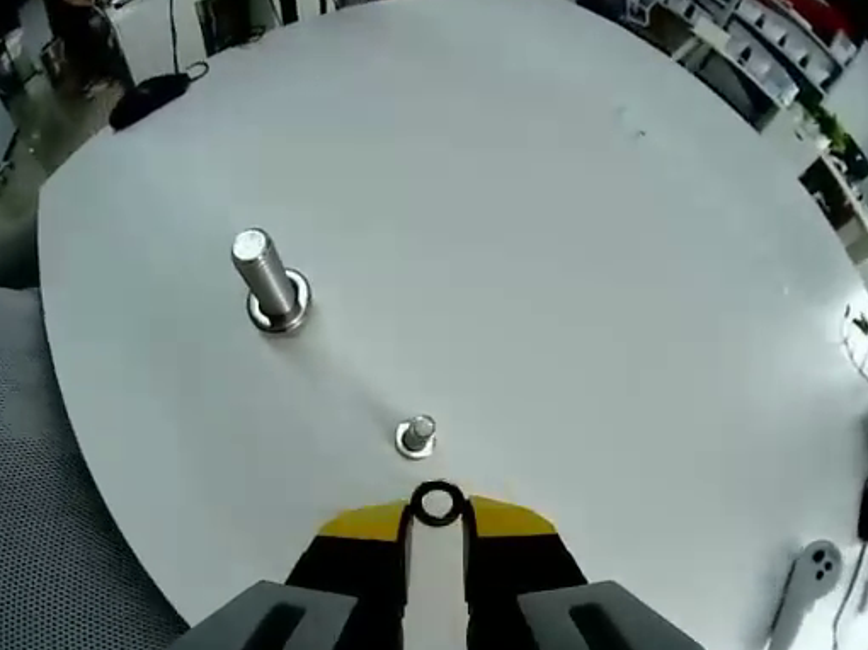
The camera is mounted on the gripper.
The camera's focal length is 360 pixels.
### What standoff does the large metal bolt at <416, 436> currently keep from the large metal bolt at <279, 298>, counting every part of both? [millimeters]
74

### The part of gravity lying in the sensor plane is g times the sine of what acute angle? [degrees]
24

